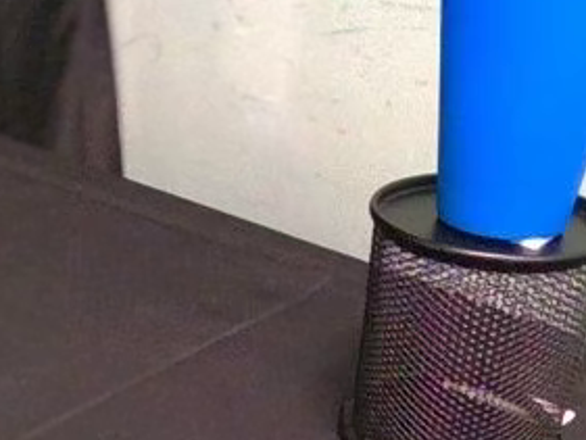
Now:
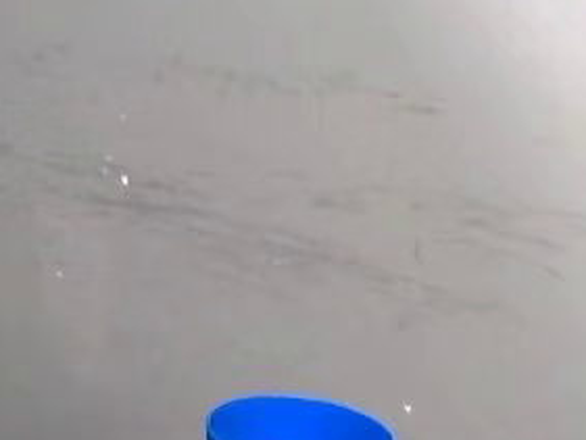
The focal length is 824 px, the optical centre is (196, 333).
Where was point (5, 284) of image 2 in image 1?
[184, 50]
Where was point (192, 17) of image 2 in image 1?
out of view
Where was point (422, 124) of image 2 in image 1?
out of view
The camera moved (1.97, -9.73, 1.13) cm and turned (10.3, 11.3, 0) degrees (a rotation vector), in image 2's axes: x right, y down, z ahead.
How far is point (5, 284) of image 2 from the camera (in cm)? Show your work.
Match in image 1: (184, 50)
Lens distortion: small
With the camera's turn undone = (184, 50) rotated by (-10.3, -11.3, 0) degrees = (23, 204)
Disparity in y = 204 − 284 = -80 px
Pixels from centre = 204 − 333 = -129 px
Depth = (focal length × move down − pixels from centre × move ahead) ÷ disparity = (824 × (-9.73) − (-129) × 1.13) ÷ (-80) = (-8017.52 − (-145.77)) ÷ (-80) = -7871.75 ÷ (-80) = 98.4 cm
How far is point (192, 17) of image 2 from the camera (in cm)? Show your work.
Match in image 1: out of view, so can't triangulate
Depth by eye ≈ 73.8 cm
